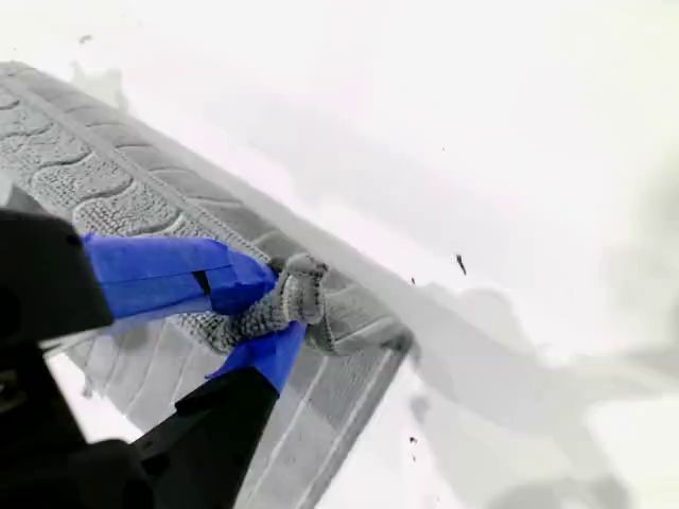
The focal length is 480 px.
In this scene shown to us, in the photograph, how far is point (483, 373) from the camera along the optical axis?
184mm

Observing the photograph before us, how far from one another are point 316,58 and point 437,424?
0.16 meters

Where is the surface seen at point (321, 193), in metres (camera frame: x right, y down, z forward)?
(-0.009, -0.025, 0.201)

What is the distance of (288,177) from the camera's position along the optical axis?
208 millimetres

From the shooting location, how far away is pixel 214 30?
215 mm

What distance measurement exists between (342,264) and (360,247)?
12 millimetres

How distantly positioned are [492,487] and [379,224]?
0.12m

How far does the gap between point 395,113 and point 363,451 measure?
0.475 feet

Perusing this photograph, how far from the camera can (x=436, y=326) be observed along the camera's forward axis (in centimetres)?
18.7

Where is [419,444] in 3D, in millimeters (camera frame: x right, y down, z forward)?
(32, 80, 202)

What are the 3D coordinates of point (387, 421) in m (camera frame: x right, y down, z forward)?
(0.019, 0.072, 0.207)

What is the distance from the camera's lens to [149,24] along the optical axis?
0.23m

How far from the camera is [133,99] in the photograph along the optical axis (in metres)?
0.25

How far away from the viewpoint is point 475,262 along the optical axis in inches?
6.87

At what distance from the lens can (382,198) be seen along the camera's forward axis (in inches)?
7.40

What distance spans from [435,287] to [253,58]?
124mm

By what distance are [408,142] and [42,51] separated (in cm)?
23.6

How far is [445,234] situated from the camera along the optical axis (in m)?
0.18
